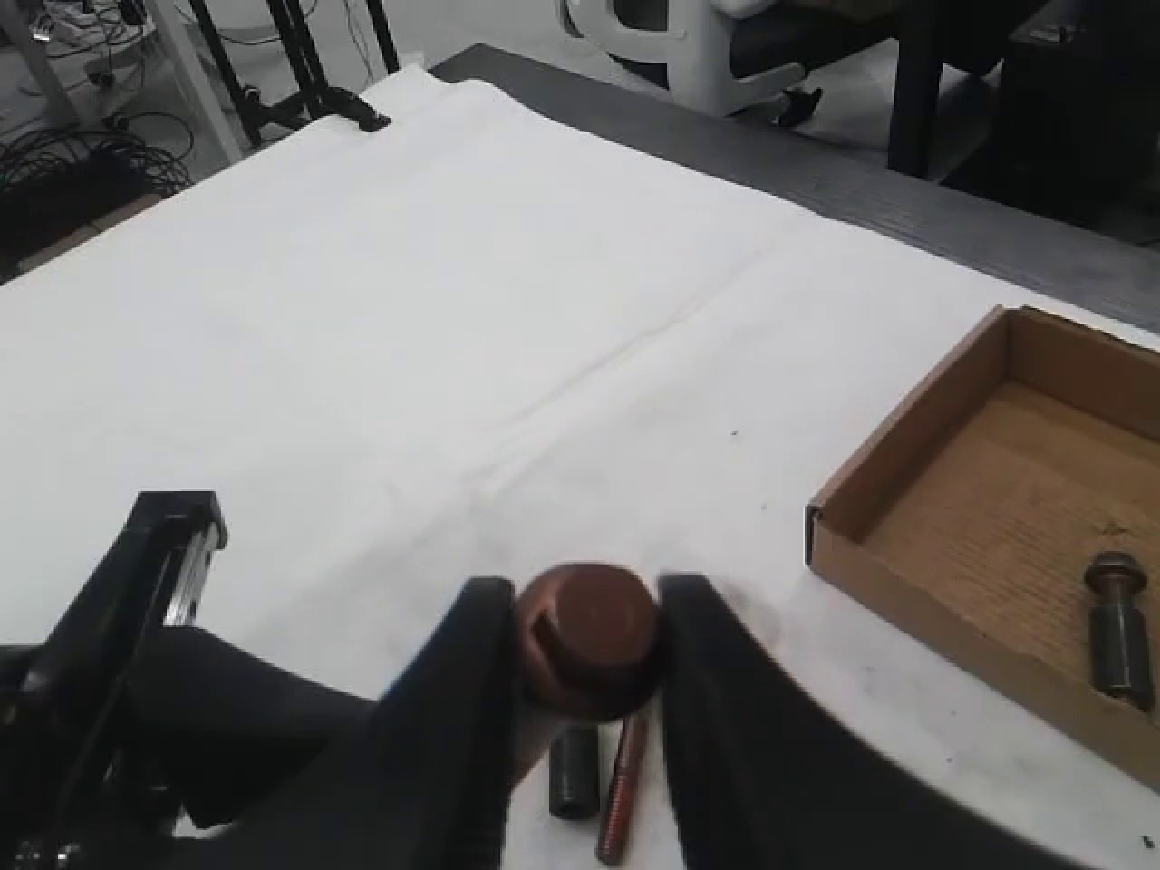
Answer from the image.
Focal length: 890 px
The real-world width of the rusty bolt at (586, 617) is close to 1.6 cm.
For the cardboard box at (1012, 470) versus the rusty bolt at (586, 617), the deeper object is the cardboard box.
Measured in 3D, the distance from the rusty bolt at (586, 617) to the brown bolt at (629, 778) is 23.2 cm.
